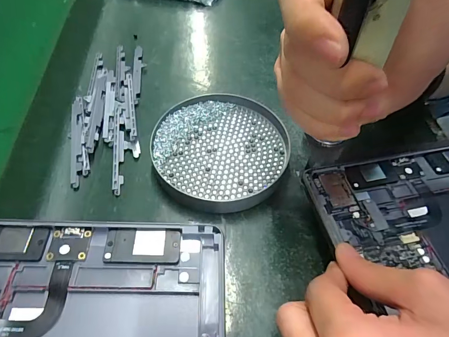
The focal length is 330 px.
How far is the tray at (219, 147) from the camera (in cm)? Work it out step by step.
Edge pixels: (150, 154), (290, 154)
Real span ≈ 12.1 cm
Span in the image = 290 - 150 = 140 px
Distance = focal length * real span / span in the image = 330 * 12.1 / 140 = 28.5 cm
